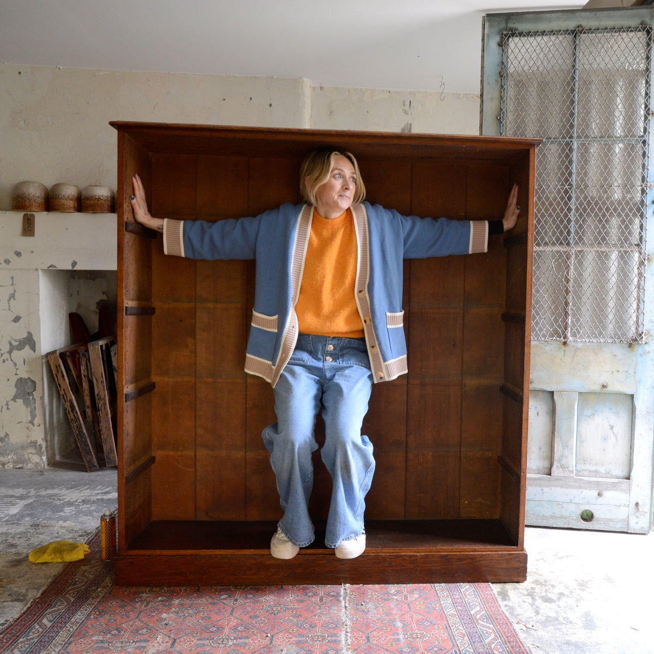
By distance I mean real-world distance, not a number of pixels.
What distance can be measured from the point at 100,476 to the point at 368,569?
215cm

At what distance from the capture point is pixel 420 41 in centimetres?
346

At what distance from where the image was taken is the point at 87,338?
164 inches

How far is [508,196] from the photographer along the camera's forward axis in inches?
96.9

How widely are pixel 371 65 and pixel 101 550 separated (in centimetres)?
340

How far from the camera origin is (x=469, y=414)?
8.27 ft

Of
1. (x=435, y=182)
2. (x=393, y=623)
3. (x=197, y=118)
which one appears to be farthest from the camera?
(x=197, y=118)

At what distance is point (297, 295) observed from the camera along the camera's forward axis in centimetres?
221

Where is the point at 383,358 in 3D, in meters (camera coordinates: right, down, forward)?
(0.23, 0.13, 2.22)

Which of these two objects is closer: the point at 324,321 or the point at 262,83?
the point at 324,321

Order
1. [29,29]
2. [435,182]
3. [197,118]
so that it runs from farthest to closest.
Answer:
[197,118] > [29,29] > [435,182]

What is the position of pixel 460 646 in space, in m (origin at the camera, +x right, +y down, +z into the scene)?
(0.43, 1.03, 1.79)

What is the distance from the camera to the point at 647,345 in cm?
266

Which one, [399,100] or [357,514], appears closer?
[357,514]

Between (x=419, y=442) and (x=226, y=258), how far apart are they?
1.19 m

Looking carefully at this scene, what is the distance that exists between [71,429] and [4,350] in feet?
2.57

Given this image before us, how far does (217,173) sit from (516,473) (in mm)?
1783

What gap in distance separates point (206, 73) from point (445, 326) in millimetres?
2713

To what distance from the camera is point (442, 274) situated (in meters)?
2.48

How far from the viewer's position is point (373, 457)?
7.59 feet

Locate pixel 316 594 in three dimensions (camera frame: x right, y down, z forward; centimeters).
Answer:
(-4, 101, 210)

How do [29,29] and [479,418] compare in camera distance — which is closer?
[479,418]

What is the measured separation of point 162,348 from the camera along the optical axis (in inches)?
96.2
